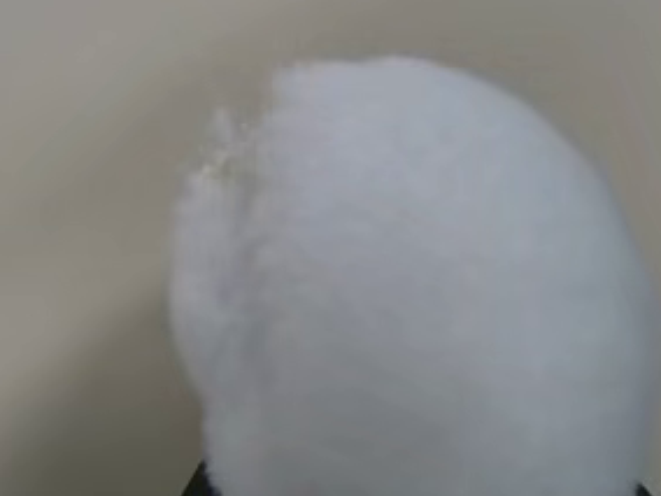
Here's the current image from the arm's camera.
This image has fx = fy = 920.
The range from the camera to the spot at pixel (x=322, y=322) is 6.0 centimetres.
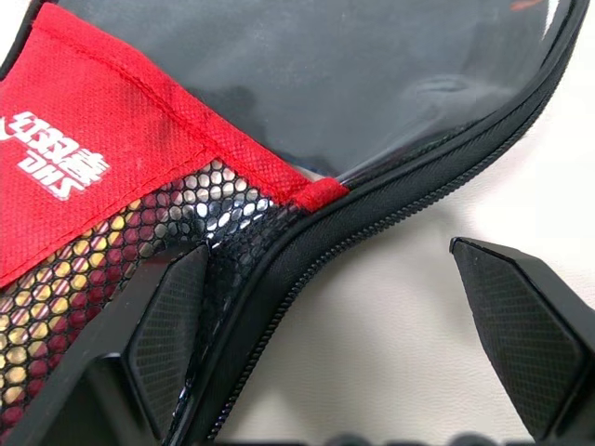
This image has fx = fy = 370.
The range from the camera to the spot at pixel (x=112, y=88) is 11.2 centimetres.
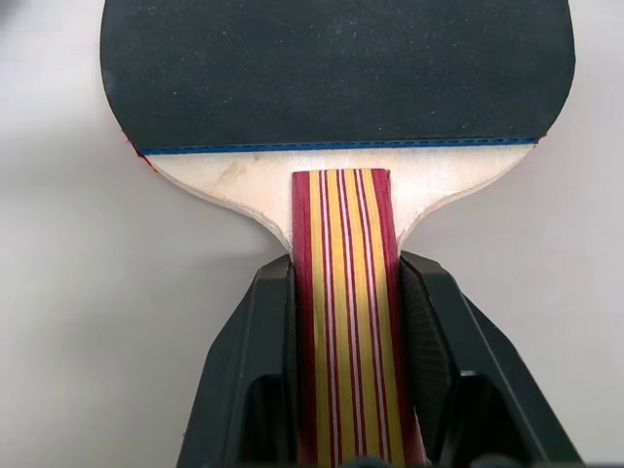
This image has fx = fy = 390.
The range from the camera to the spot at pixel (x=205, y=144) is 10.4 centimetres.
